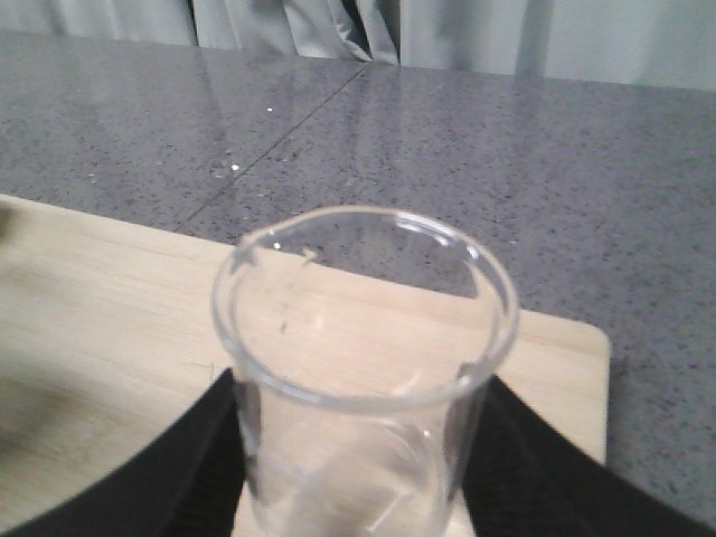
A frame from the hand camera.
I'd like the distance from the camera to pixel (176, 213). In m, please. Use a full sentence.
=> The camera sees pixel (176, 213) at a depth of 0.314 m.
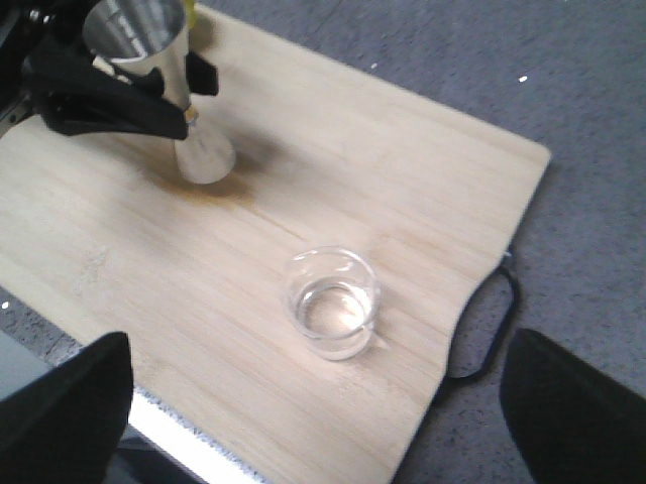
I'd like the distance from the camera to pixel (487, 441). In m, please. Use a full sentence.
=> The camera sees pixel (487, 441) at a depth of 0.280 m.
